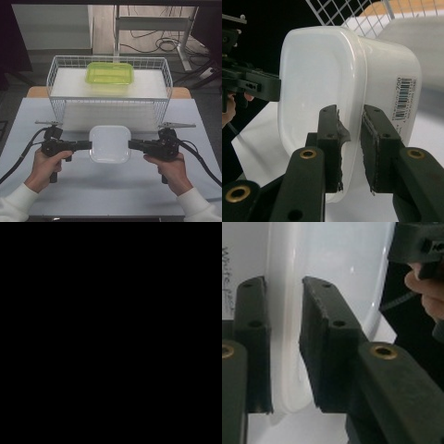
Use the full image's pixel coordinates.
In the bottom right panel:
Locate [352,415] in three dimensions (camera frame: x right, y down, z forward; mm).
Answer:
(4, 21, 86)

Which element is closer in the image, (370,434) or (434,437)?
(434,437)

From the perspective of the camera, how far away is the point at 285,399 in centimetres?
13.5

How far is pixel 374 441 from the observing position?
75 millimetres

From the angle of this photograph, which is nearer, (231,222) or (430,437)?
(430,437)

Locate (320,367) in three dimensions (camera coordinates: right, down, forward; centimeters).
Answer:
(-0.4, 0.9, 8.7)

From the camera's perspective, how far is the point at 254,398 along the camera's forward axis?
8.2 centimetres

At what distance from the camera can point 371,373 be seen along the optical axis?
72mm

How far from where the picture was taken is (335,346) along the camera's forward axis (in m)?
0.084

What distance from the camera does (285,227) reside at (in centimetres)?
10.5

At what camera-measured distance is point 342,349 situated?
0.278 ft

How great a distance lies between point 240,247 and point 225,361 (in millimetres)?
77

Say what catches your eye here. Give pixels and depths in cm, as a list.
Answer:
- container [285,253]: 10.9 cm

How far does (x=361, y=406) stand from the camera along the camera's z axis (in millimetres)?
80

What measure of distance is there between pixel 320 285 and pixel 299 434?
23.1 centimetres

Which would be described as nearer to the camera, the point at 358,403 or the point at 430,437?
the point at 430,437

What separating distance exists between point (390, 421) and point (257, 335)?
0.037 m
